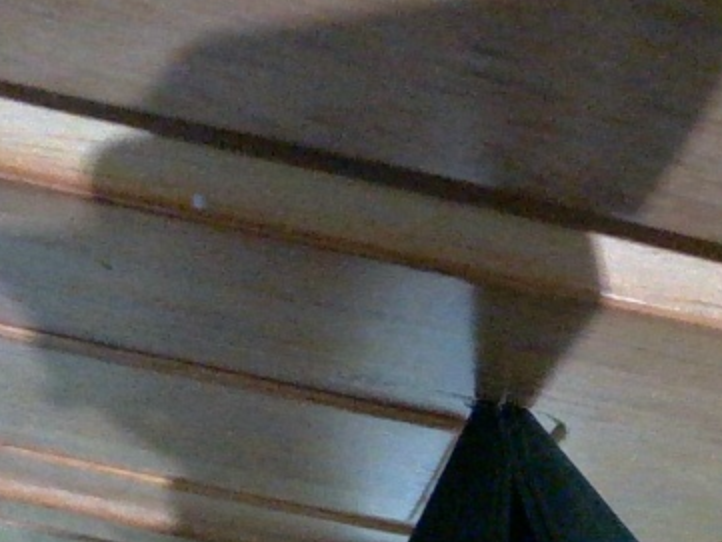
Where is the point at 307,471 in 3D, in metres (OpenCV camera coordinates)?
(-0.008, 0.031, 0.127)

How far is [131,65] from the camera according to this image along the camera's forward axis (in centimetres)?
6.2

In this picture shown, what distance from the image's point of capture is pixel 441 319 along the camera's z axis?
0.245 feet

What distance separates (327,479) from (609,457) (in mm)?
48

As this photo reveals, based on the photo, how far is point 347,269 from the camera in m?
0.07

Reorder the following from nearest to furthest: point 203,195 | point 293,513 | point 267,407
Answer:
point 203,195
point 267,407
point 293,513

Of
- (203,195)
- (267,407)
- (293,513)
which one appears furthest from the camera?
(293,513)

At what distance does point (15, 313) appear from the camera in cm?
9.4

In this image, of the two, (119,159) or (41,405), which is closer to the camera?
(119,159)

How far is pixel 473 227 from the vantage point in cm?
6.7

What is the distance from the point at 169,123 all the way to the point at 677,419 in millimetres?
61

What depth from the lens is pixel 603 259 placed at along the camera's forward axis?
0.07 metres

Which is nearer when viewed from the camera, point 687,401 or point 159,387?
point 687,401

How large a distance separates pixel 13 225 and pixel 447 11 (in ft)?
0.14

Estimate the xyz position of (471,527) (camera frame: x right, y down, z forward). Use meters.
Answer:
(0.010, 0.023, 0.073)

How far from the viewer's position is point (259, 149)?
0.07 m

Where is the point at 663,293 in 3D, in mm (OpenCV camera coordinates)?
(26, 2, 67)

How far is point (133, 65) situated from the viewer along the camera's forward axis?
0.06m

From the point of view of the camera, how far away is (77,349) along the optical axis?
0.326ft

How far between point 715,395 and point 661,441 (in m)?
0.02

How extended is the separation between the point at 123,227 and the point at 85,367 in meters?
0.04

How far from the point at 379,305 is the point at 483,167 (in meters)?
0.02

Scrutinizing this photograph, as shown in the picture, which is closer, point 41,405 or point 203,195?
point 203,195
